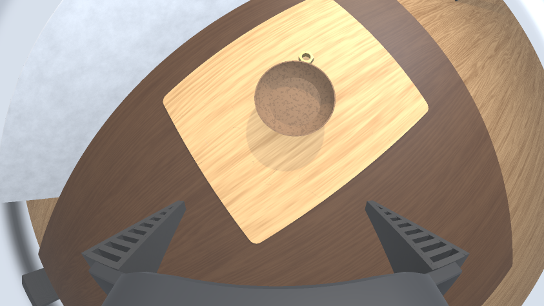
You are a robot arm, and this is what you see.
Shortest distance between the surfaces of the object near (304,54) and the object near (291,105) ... 1.4 cm
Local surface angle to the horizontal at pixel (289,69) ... 51 degrees
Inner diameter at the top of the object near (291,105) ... 9.9 cm
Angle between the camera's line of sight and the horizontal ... 83 degrees
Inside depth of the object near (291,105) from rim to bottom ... 2.0 cm
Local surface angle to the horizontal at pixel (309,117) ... 1 degree
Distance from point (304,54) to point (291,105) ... 8.2 cm
